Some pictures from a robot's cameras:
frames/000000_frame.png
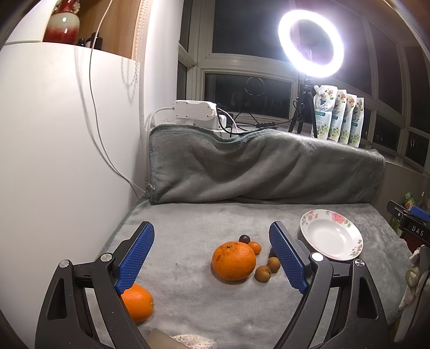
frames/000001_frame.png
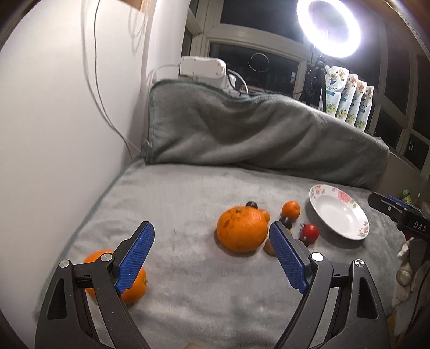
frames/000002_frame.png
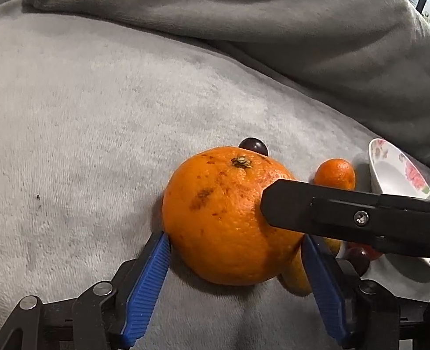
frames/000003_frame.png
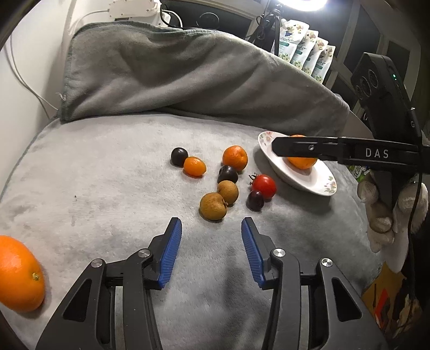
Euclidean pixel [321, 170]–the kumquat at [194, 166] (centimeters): 27.0
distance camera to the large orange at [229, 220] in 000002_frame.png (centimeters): 10.6
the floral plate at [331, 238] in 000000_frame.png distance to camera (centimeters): 30.2
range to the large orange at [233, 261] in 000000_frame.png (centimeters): 22.5
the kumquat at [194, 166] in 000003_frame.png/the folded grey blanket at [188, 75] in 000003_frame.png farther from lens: folded grey blanket
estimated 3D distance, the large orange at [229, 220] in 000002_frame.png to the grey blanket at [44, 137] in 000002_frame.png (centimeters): 11.2
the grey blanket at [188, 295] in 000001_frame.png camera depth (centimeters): 15.4
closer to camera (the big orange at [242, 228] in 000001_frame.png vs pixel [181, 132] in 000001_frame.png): big orange at [242, 228] in 000001_frame.png
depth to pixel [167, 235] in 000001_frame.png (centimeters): 22.4
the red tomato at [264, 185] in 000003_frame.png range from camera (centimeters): 20.3
